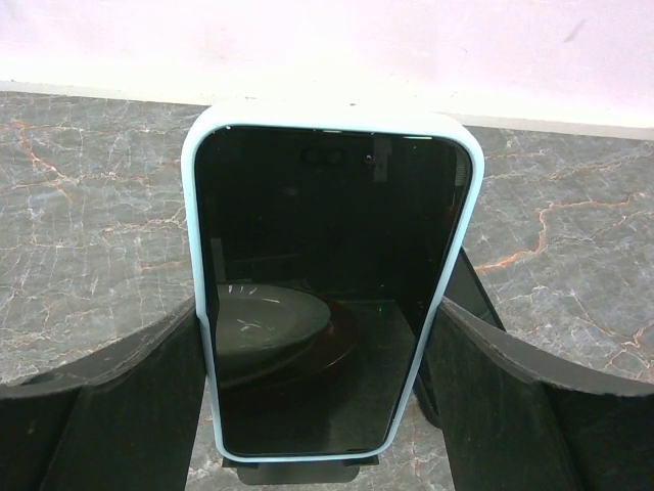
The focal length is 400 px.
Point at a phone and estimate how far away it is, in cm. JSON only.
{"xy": [328, 212], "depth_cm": 10.5}
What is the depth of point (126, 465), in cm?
7.8
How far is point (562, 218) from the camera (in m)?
0.349
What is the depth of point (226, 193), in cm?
9.9
